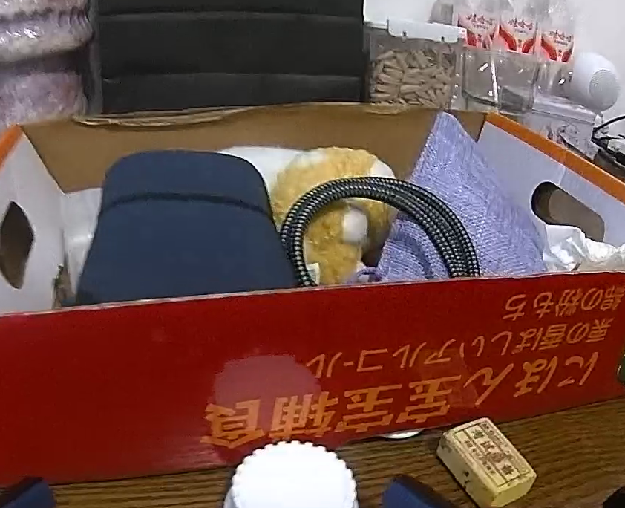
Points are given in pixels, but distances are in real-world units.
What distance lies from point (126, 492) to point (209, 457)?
0.03m

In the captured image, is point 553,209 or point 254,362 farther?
point 553,209

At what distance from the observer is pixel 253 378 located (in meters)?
0.15

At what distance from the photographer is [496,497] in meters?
0.16

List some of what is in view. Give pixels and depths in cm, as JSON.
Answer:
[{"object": "small yellow block", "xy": [486, 461], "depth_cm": 17.2}, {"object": "white ribbed cap", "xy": [289, 503], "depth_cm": 14.7}, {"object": "pouch", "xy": [182, 234], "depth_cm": 18.1}, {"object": "long red cardboard box", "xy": [298, 382], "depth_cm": 15.8}]

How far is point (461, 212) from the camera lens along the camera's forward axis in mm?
265

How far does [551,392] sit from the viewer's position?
0.664ft

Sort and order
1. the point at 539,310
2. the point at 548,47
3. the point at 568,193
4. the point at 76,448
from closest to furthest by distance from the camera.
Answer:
the point at 76,448 < the point at 539,310 < the point at 568,193 < the point at 548,47

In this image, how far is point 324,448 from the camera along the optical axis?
180 millimetres

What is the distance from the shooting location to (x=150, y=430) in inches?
6.04

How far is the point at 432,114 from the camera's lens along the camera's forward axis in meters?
0.38

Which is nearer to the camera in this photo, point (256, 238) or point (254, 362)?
point (254, 362)

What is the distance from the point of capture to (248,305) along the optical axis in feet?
0.46

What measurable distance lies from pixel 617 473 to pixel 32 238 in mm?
286

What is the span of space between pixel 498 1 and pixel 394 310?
0.61 metres

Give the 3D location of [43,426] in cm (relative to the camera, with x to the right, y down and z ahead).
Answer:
(-7.8, 4.9, 14.2)

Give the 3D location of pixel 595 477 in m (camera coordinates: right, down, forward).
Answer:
(0.114, 0.080, 0.184)

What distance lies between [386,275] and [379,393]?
0.09 m
